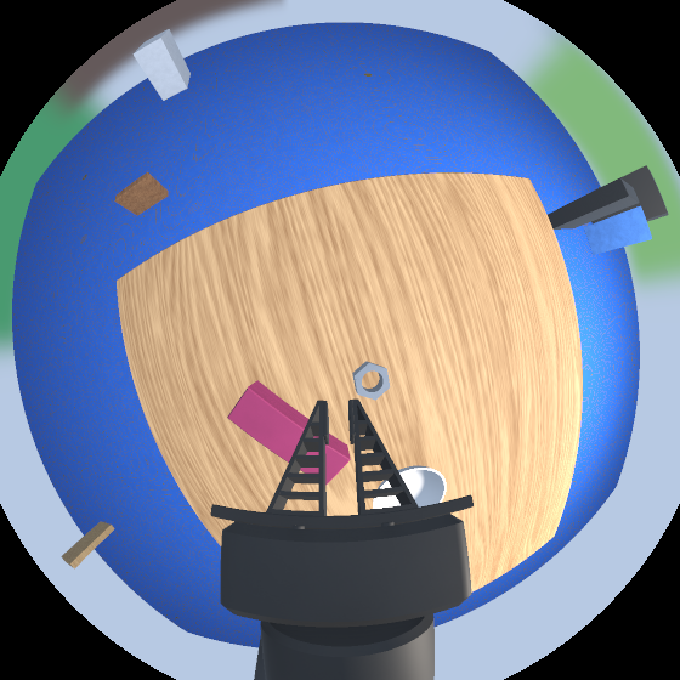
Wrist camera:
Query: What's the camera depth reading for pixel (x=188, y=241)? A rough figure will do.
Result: Close to 22 cm.
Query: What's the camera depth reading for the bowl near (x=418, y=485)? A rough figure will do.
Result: Close to 24 cm.
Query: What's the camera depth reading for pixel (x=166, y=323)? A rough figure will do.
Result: Close to 22 cm.
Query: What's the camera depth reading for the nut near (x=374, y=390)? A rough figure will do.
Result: Close to 22 cm.
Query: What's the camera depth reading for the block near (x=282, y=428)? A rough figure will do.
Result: Close to 20 cm.
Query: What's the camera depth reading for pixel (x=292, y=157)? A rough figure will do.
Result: Close to 110 cm.
